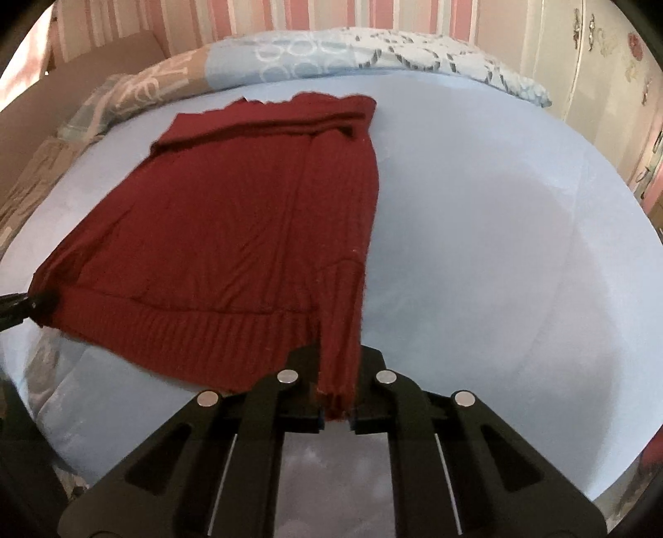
Depth to the sweater at (232, 224), please. Reply in plain English.
Answer:
The depth is 212 millimetres.
please estimate depth for the point at (370, 453)
Reply in plain English.
Answer:
Maybe 120 millimetres.
What's the depth to the patterned pillows at (332, 54)? Reply in plain English.
Answer:
About 579 millimetres.
depth from camera for the point at (309, 286)
Reply in plain English.
Answer:
Estimated at 163 millimetres.
The point at (342, 155) is how far from the camera? Reply in plain English.
Answer:
268 millimetres or so.
